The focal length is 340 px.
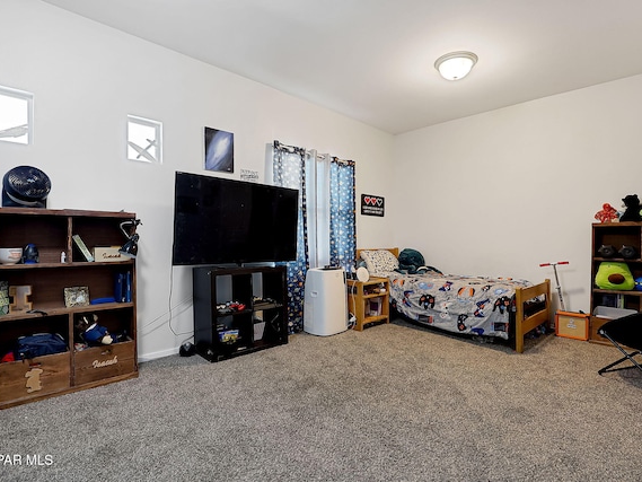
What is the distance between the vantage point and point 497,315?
3.05 meters

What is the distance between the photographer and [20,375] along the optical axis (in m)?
2.09

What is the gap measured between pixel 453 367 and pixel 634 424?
108 cm

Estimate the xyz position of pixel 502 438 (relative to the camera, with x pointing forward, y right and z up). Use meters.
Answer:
(1.67, 0.91, -0.99)

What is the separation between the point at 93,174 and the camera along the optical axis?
8.45 ft

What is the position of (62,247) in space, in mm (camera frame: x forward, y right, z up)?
(2457, -1790, -48)

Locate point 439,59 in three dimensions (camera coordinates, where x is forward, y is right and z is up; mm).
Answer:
(2900, 1025, 1562)

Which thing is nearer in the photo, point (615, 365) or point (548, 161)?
point (615, 365)

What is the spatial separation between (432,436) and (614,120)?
3611 millimetres

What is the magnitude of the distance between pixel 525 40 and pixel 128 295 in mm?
3583

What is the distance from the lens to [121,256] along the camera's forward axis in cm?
248

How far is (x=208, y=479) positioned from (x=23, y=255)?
182cm

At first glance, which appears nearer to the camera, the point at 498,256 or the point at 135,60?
the point at 135,60

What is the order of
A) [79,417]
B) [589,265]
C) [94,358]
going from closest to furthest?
1. [79,417]
2. [94,358]
3. [589,265]

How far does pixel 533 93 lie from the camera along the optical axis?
3.61m

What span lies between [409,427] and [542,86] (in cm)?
357

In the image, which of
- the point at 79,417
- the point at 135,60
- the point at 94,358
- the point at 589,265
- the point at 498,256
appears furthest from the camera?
the point at 498,256

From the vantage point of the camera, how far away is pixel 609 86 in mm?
3324

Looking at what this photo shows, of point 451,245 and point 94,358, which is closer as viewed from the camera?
point 94,358

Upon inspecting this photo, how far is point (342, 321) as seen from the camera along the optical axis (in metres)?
3.63

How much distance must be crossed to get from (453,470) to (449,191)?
3.71 metres

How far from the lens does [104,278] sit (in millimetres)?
2653

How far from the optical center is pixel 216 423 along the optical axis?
1869 millimetres
